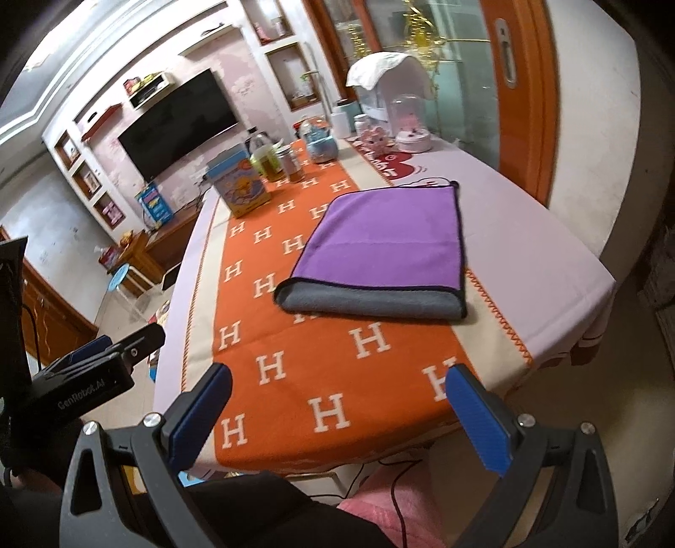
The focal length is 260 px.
What's the camera's distance to point (470,183)? [millimetres]
The z-distance from the camera to point (470,183) is 490 millimeters.
Pick the nearer of point (182,145) and point (430,358).
Of point (430,358) and point (182,145), the one nearer the lens is point (430,358).
i need the depth for point (472,382)
[millimetres]
Relative to the camera, point (472,382) sits at a depth of 93 millimeters.
Could you estimate how far point (515,473) is from the camera? [millimetres]
From where the picture was taken, point (515,473) is about 46 millimeters away.
How far is point (326,103) from where the picture was taken? [millimetres]
The estimated depth of point (326,103) from the camera is 1749 millimeters.
